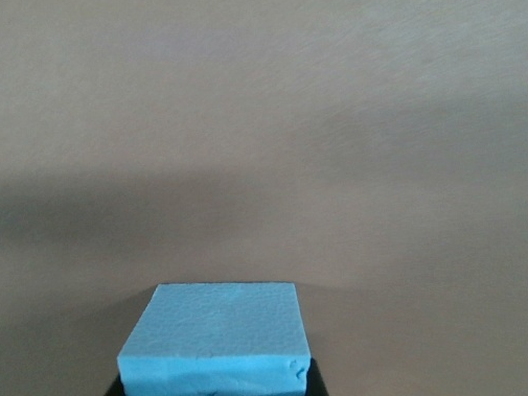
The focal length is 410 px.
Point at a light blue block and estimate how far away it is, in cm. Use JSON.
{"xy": [214, 359], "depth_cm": 12.4}
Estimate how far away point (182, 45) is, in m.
0.151
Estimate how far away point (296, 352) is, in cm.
12.5
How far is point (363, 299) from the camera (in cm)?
17.7
